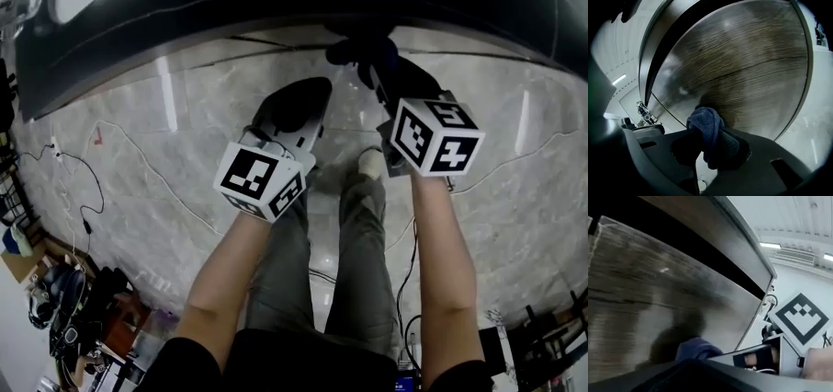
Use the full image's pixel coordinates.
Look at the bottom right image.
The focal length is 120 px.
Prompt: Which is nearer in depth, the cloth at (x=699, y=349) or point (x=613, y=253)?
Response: Point (x=613, y=253) is closest.

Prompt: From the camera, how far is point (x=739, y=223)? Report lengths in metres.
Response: 0.163 metres from the camera.

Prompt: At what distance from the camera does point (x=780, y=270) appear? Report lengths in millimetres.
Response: Approximately 4163 millimetres.

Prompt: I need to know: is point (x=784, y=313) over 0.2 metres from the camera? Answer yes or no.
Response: no

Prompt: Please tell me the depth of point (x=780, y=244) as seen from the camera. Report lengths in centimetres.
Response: Maybe 360.7 centimetres.

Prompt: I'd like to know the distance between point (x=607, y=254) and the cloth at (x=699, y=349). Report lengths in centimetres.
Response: Roughly 15.8 centimetres.

